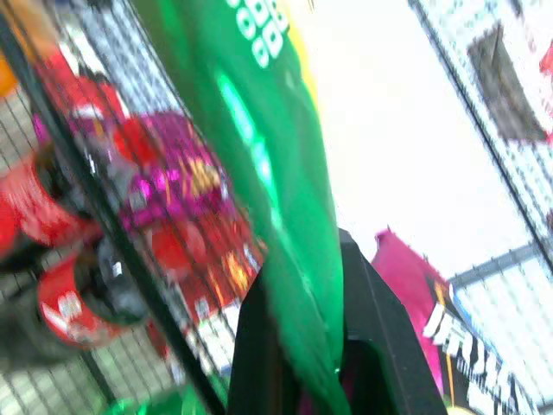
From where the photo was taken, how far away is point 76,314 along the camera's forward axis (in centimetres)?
18.3

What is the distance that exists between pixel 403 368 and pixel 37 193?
203 mm

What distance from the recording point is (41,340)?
0.194m

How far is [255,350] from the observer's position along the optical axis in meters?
0.064

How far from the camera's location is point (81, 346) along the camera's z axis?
0.198 m

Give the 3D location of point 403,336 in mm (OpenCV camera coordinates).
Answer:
(24, 24, 64)

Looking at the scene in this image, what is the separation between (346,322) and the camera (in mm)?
65

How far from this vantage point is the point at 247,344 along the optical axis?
0.216 ft

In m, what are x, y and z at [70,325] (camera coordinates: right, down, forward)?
(-0.112, 0.066, 0.186)

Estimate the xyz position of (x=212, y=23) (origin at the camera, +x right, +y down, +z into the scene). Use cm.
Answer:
(-1.1, -3.2, 6.0)

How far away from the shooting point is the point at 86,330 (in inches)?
7.42

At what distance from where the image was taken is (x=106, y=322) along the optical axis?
187mm

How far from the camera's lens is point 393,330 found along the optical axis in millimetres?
64

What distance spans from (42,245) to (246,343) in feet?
0.631

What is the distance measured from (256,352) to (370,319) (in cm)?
2.2
